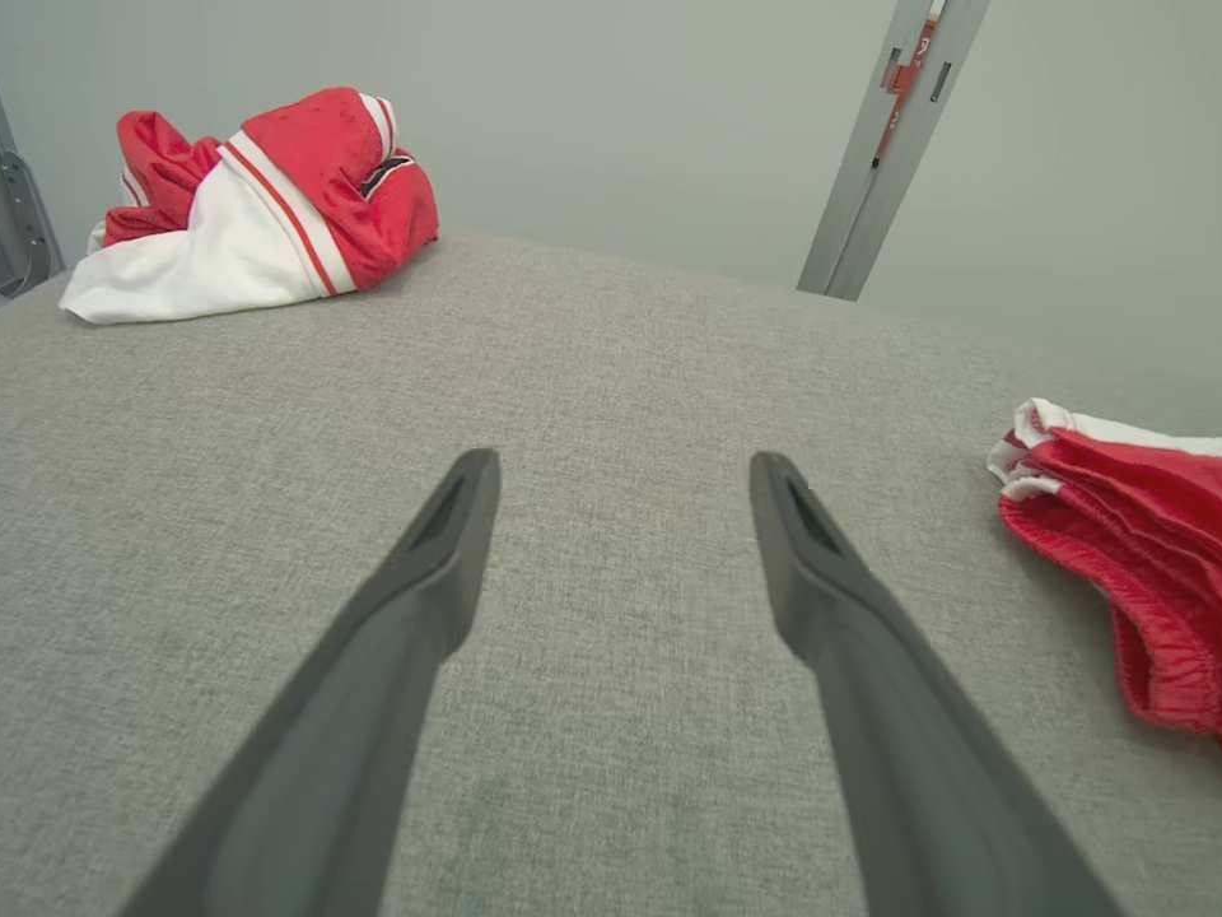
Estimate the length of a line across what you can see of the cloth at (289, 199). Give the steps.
True size ≈ 17.2 cm
Endpoints: (104, 221), (427, 183)
Size in the image = √((427 − 104)² + (221 − 183)²) = 325 px
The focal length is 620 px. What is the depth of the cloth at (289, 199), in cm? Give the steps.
Distance = focal length × true size ÷ size in the image = 620 × 17.2 ÷ 325 = 32.8 cm
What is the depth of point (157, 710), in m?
0.155
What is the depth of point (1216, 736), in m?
0.186
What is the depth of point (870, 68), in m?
0.587
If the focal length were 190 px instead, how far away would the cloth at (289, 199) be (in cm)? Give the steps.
Distance = focal length × true size ÷ size in the image = 190 × 17.2 ÷ 325 = 10.1 cm
